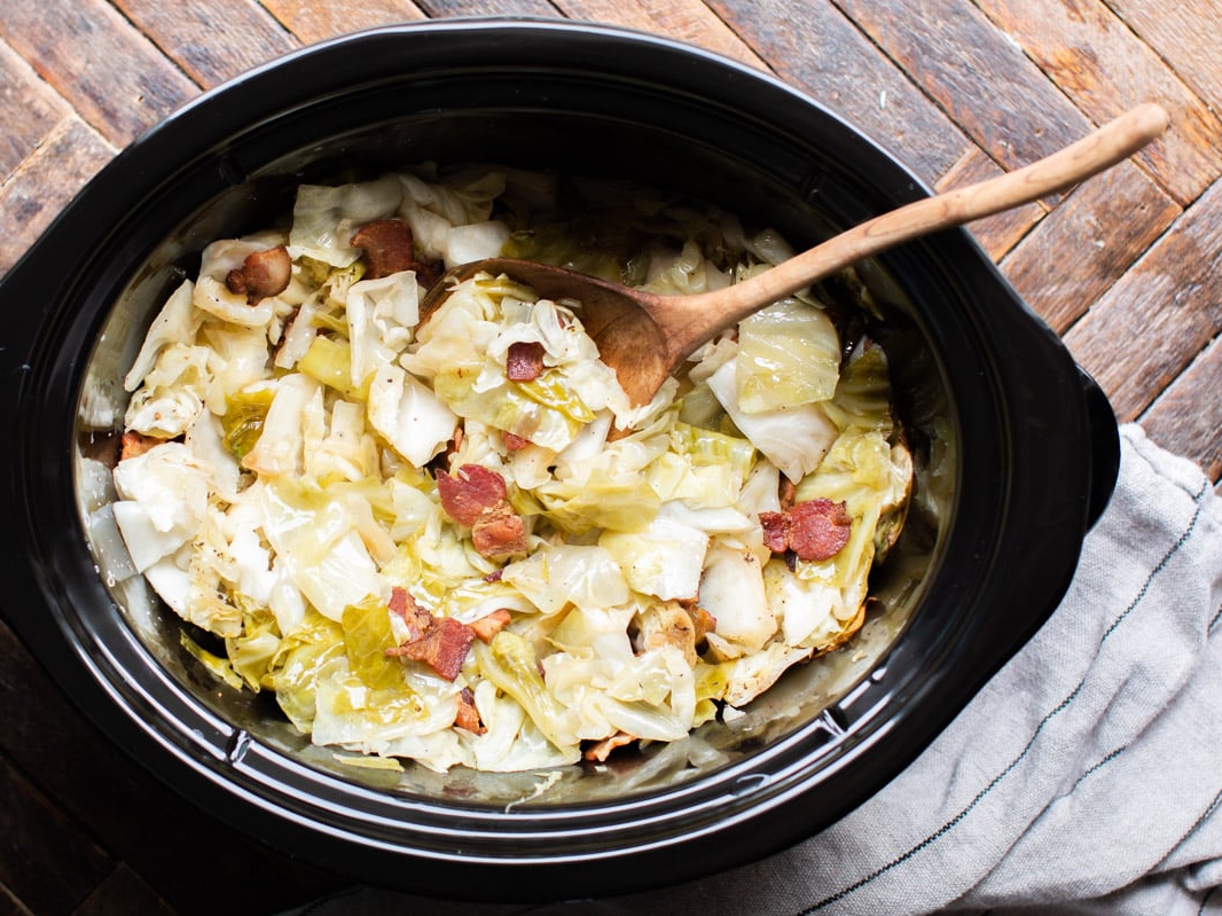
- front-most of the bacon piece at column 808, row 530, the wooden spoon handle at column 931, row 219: The wooden spoon handle
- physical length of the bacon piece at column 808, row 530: 0.031 m
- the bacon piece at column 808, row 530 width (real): 0.022 m
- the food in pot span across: 0.286 m
